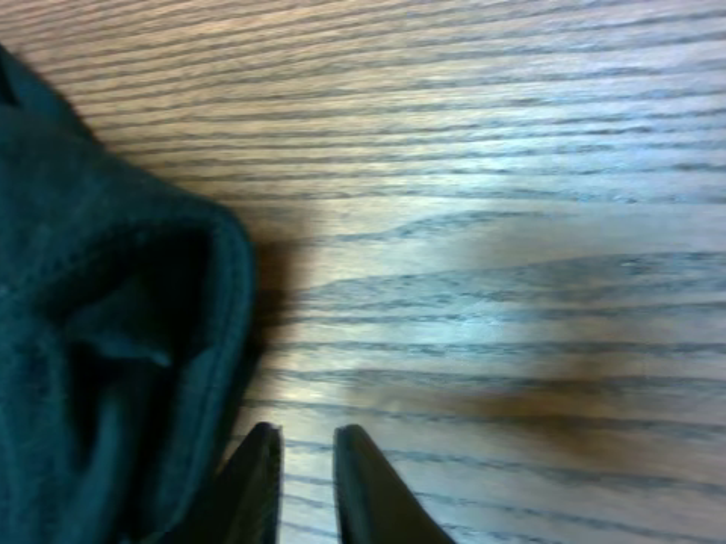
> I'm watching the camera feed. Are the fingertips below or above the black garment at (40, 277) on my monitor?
below
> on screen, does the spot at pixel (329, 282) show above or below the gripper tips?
above
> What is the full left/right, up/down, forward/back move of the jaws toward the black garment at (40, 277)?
64 mm to the left, 20 mm up and 35 mm forward
